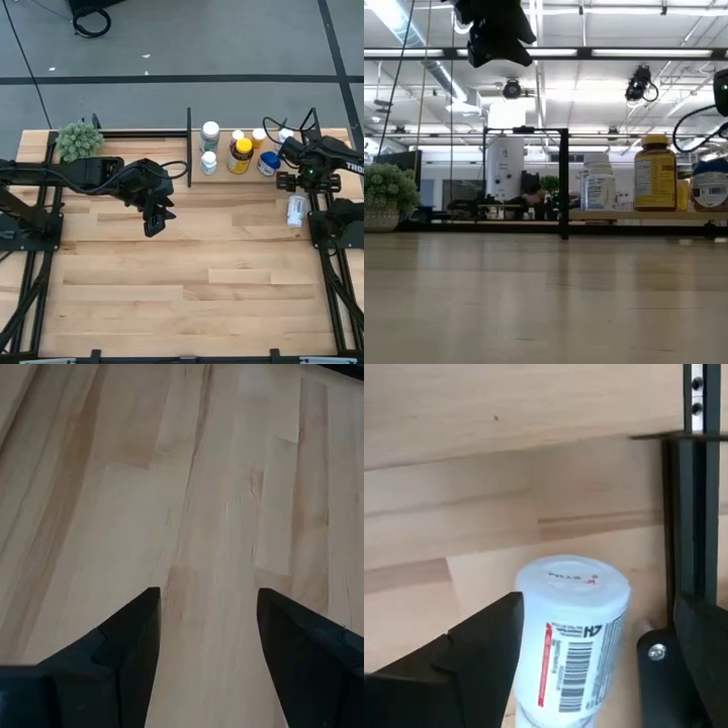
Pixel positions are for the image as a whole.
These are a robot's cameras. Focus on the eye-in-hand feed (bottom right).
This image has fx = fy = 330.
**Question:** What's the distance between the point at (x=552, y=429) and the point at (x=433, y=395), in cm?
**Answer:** roughly 4.0 cm

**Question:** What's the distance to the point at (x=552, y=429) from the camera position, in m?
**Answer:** roughly 0.114 m

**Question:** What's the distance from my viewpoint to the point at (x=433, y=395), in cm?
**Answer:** roughly 11.0 cm

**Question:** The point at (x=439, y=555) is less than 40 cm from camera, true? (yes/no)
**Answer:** yes

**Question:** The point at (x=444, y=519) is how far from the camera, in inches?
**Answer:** roughly 6.6 in

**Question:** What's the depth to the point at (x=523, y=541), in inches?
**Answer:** roughly 6.8 in

